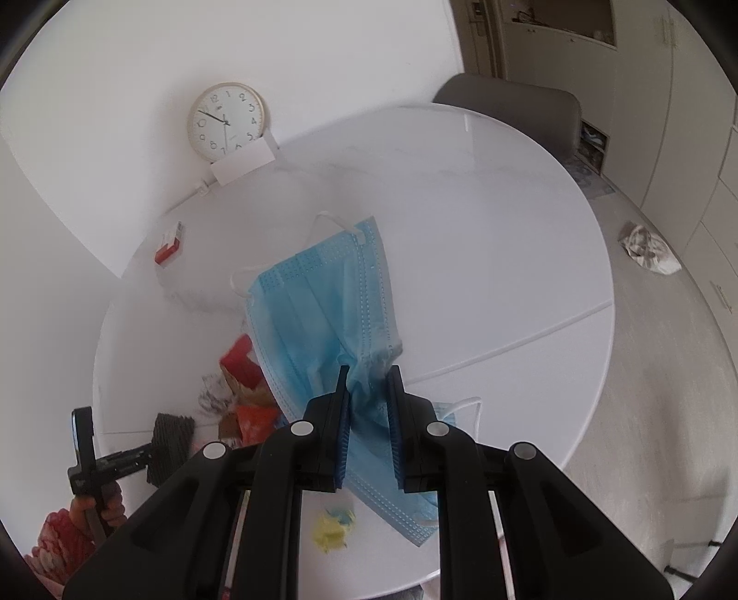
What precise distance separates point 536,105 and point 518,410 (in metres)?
0.71

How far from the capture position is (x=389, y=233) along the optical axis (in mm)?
422

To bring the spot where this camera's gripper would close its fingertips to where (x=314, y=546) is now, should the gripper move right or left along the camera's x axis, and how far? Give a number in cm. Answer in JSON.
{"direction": "left", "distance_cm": 5.9}

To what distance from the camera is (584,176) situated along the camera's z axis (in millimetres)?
1308

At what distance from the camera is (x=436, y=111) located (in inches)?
25.55

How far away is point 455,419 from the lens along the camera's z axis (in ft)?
0.86

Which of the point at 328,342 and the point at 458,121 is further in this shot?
the point at 458,121

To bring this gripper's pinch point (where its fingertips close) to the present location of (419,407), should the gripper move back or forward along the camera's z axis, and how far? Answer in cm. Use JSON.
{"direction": "back", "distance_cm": 3.5}

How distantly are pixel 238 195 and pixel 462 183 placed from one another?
53.9cm

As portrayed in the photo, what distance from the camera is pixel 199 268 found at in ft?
1.69

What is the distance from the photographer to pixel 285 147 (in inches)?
28.95

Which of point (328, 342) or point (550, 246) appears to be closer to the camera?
point (328, 342)

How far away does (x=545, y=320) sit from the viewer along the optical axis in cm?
28.8

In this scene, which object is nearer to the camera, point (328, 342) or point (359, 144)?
point (328, 342)

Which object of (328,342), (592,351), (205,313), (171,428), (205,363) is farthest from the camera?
(205,313)

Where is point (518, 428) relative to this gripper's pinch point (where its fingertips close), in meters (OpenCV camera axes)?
(0.149, 0.089, 0.109)

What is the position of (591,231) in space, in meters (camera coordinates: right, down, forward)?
(0.341, -0.110, 0.330)

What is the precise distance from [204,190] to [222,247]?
1.163 feet

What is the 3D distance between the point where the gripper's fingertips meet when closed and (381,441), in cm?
3.4

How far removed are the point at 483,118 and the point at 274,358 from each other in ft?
2.44

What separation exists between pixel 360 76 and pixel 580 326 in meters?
0.80

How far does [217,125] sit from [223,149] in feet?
0.25

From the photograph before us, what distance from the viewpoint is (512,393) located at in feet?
0.85

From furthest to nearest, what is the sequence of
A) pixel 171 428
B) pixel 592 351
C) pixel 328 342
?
pixel 171 428
pixel 592 351
pixel 328 342

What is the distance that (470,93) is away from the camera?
616 mm

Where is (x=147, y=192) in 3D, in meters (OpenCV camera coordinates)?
(-0.730, -0.364, 0.683)

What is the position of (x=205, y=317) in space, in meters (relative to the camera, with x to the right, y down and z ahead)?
(-0.278, 0.025, 0.432)
